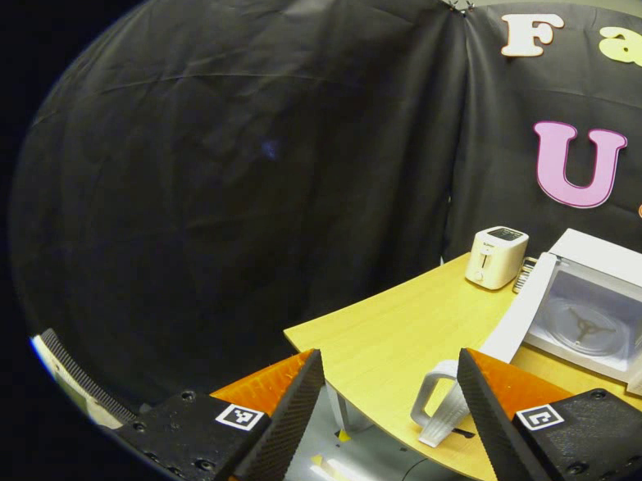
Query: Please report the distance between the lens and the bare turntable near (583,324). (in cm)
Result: 31.8
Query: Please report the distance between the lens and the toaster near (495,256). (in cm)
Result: 59.4
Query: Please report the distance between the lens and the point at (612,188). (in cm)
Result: 37.9
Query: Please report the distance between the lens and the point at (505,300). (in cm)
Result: 57.5
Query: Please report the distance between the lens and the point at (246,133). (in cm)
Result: 56.5
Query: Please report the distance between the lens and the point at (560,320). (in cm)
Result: 36.5
